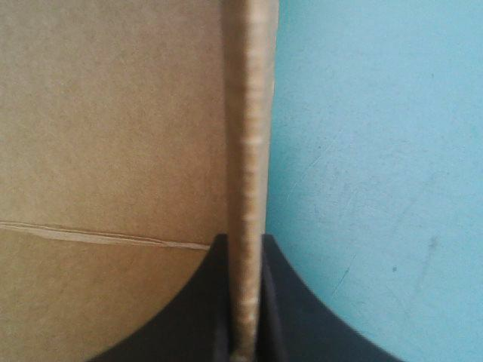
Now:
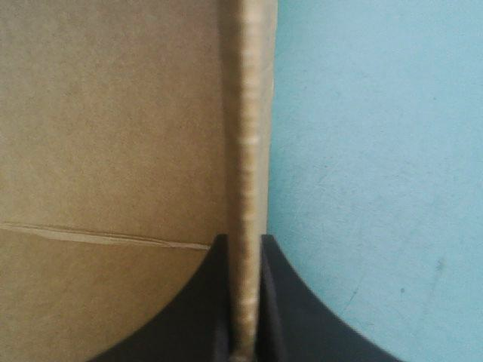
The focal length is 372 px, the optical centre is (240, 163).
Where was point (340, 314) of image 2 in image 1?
[332, 292]
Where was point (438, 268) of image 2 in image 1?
[431, 247]
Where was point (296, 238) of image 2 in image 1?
[289, 218]
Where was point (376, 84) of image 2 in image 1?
[372, 61]
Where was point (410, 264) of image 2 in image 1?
[403, 242]
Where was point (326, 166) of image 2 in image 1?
[319, 146]
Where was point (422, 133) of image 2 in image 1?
[418, 110]
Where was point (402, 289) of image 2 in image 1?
[394, 268]
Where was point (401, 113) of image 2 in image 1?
[397, 90]
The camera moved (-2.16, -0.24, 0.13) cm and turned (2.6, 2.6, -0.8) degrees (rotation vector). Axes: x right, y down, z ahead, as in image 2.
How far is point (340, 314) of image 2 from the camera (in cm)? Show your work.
In image 1: (332, 292)
Lens distortion: small
Corrected for the turn = (332, 292) rotated by (-2.6, -2.6, 0.8) degrees = (314, 311)
Parallax in x = 314 - 340 = -26 px
Pixels from centre = 314 - 240 = 74 px
Depth = (focal length * move right - pixels from centre * move ahead) / parallax = (372 * (-2.16) - 74 * 0.13) / (-26) = (-803.52 - 9.62) / (-26) = -813.14 / (-26) = 31.3 cm
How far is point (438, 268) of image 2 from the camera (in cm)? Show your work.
In image 1: (431, 247)
Lens distortion: small
Corrected for the turn = (431, 247) rotated by (-2.6, -2.6, 0.8) degrees = (411, 265)
Parallax in x = 411 - 438 = -27 px
Pixels from centre = 411 - 240 = 171 px
Depth = (focal length * move right - pixels from centre * move ahead) / parallax = (372 * (-2.16) - 171 * 0.13) / (-27) = (-803.52 - 22.23) / (-27) = -825.75 / (-27) = 30.6 cm
